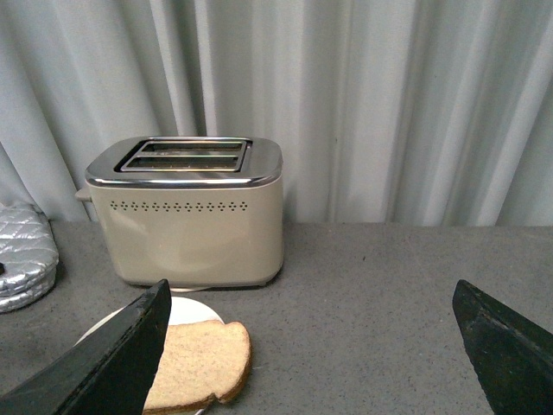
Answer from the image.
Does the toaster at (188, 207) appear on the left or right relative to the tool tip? Left
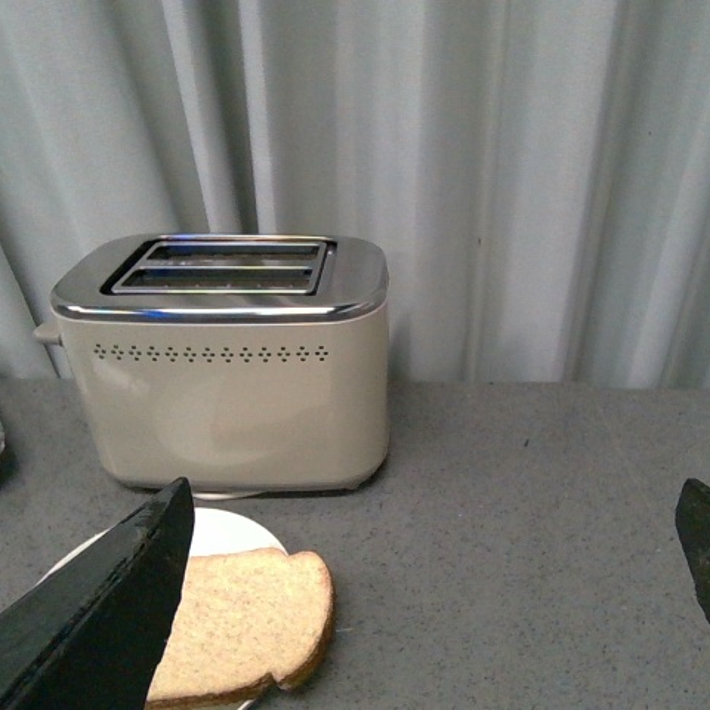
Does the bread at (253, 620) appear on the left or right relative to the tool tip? Left
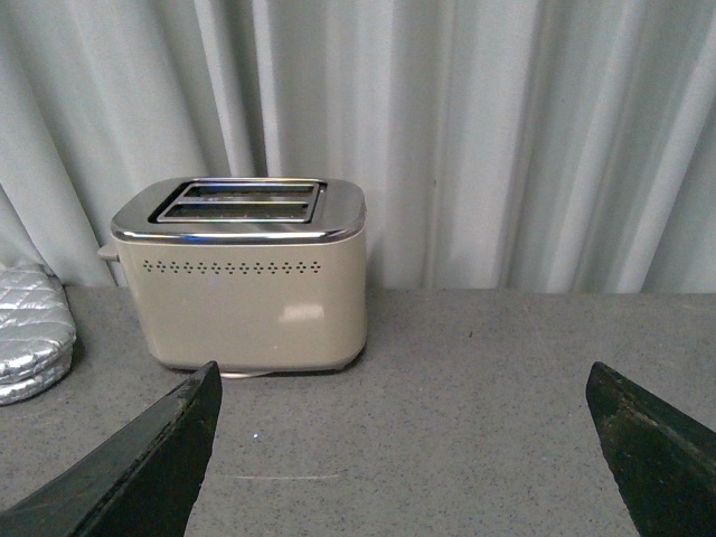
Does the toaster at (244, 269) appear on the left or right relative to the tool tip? Left
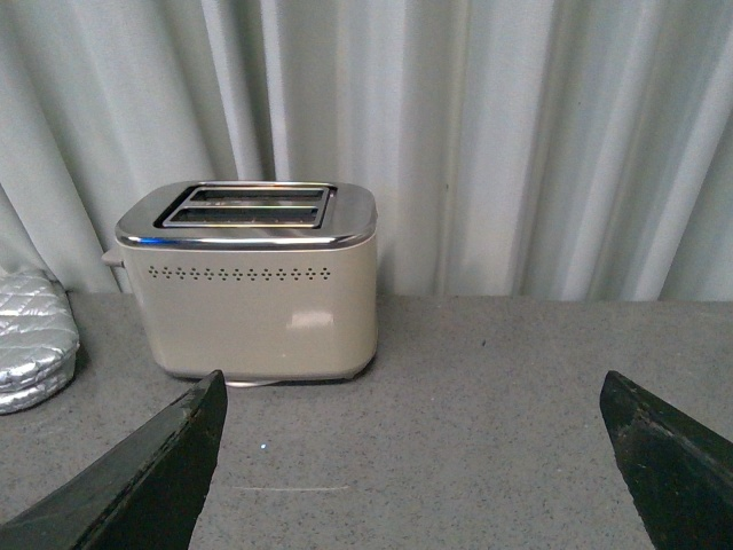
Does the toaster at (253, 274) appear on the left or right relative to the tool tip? Left
